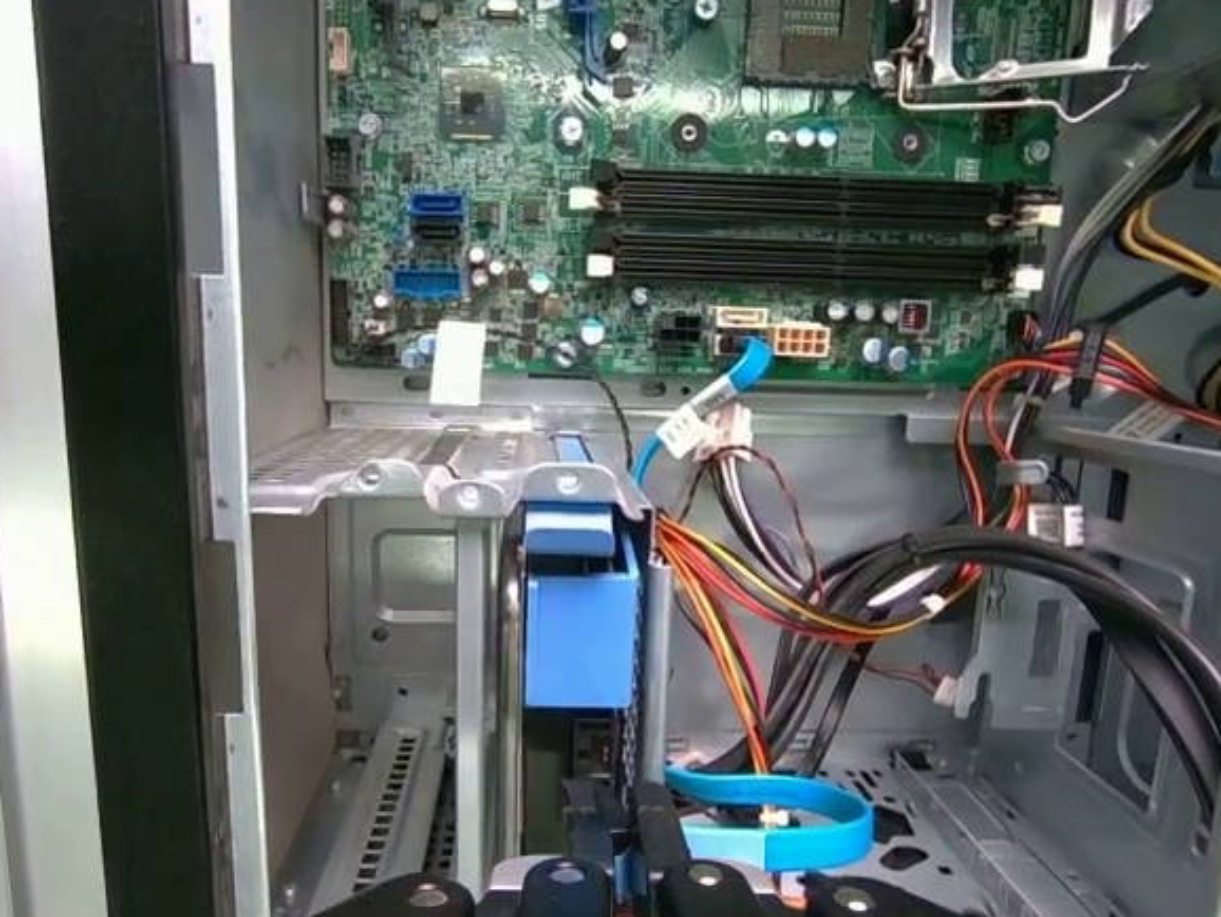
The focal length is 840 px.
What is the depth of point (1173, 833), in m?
0.226
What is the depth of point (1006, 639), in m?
0.270
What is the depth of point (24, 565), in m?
0.318
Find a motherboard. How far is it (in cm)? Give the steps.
Pixel: (626, 172)
Endpoints: (326, 180), (1048, 180)
Apparent span = 1048 − 326 = 722 px
True span ≈ 24.4 cm
Distance from the camera = focal length × true span ÷ apparent span = 840 × 24.4 ÷ 722 = 28.4 cm
